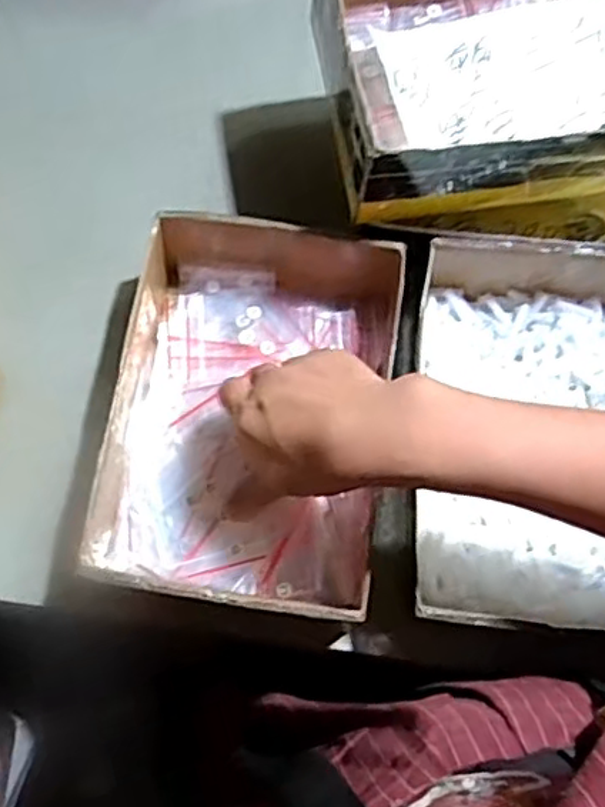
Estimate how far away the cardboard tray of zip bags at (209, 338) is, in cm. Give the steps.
Edge pixels: (282, 223), (219, 604)
Actual span ≈ 25.5 cm
Span in the image = √((282 - 219)² + (604 - 223)²) = 386 px
Focal length ≈ 800 px
Depth = focal length · actual span / span in the image = 800 · 25.5 / 386 = 52.8 cm
